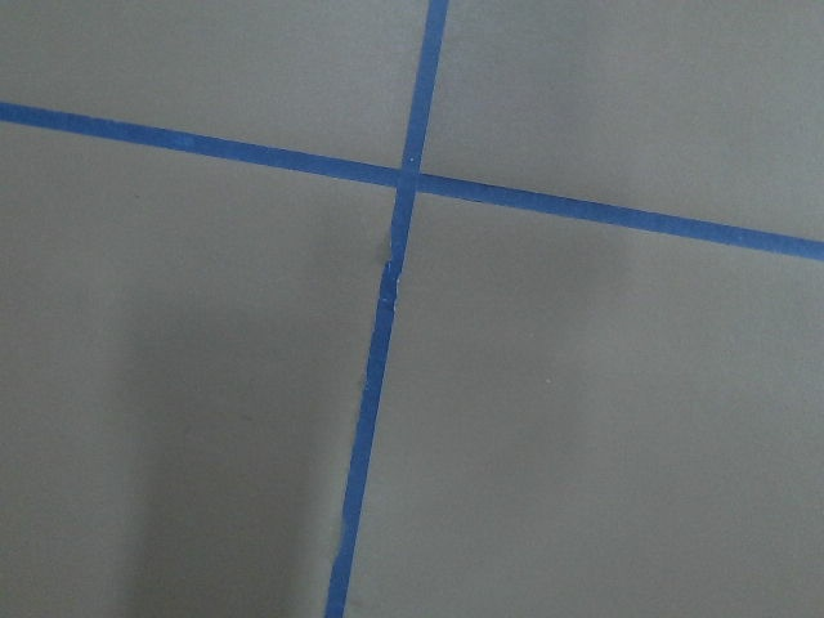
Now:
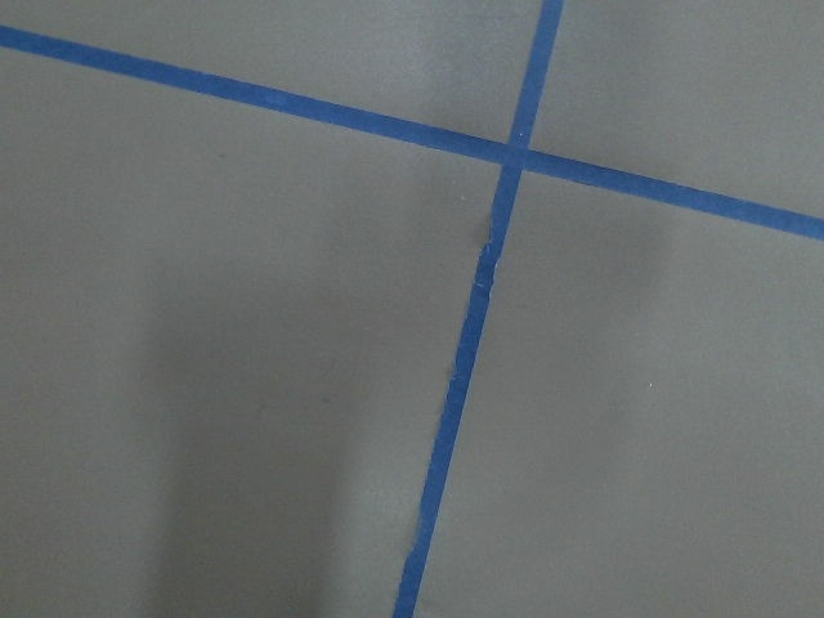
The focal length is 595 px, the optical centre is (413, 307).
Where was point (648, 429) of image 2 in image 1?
[550, 423]
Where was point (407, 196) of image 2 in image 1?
[311, 222]
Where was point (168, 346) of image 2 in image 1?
[94, 378]
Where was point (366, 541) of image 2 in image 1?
[293, 549]
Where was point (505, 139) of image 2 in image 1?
[397, 165]
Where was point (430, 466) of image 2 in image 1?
[349, 473]
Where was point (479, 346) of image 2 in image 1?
[387, 357]
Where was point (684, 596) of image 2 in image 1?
[597, 579]
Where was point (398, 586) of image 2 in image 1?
[327, 590]
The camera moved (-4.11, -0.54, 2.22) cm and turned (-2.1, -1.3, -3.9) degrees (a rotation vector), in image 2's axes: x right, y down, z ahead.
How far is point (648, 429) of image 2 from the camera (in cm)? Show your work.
Match in image 1: (550, 423)
Lens distortion: small
Without the rotation = (550, 423) rotated by (2.1, 1.3, 3.9) degrees = (556, 411)
Shift in x = 556 − 648 = -92 px
Pixels from centre = 556 − 413 = 143 px
Depth = (focal length × move right − pixels from centre × move ahead) / shift = (595 × (-4.11) − 143 × 2.22) / (-92) = (-2445.45 − 317.46) / (-92) = -2762.91 / (-92) = 30.0 cm
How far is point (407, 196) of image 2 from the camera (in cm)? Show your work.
Match in image 1: (311, 222)
Lens distortion: small
Without the rotation = (311, 222) rotated by (2.1, 1.3, 3.9) degrees = (331, 194)
Shift in x = 331 − 407 = -76 px
Pixels from centre = 331 − 413 = -82 px
Depth = (focal length × move right − pixels from centre × move ahead) / shift = (595 × (-4.11) − (-82) × 2.22) / (-76) = (-2445.45 − (-182.04)) / (-76) = -2263.41 / (-76) = 29.8 cm
